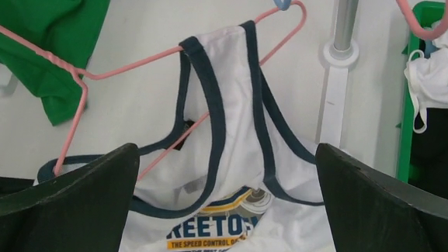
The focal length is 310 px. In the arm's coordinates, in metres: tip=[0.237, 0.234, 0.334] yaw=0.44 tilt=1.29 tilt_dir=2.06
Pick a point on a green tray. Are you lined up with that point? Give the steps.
Green tray: at (428, 12)
Going straight down, the gripper lands at: (267, 204)
Gap right in the image ≈ 0.251 m
Gap up in the image ≈ 0.266 m
Image right, in the arm's axes = (cos(yaw), sin(yaw)) = (cos(0.44), sin(0.44)) = (0.905, 0.426)
Image up, in the arm's axes = (-sin(yaw), cos(yaw)) = (-0.426, 0.905)
Move = gap right × image right + gap up × image up = 0.251 × (0.905, 0.426) + 0.266 × (-0.426, 0.905) = (0.114, 0.348) m
New position = tip + move = (0.237, 0.234) + (0.114, 0.348) = (0.351, 0.582) m
Length of the move = √(0.114² + 0.348²) = 0.366 m
Lined up (within 0.02 m)? 0.366 ≥ 0.02, so no
